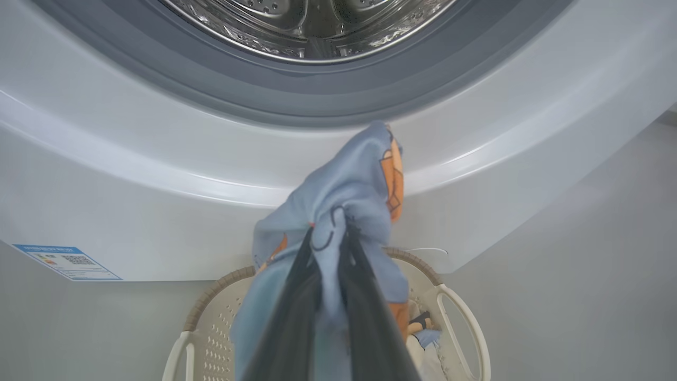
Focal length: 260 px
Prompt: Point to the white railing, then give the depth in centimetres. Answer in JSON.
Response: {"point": null, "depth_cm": null}

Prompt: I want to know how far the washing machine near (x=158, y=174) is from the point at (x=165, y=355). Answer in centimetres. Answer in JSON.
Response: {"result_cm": 28}

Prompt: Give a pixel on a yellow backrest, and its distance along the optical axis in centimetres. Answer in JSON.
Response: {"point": null, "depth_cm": null}

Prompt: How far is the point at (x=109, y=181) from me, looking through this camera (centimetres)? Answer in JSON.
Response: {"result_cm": 19}

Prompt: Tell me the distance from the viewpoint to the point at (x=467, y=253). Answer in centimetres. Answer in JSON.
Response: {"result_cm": 39}

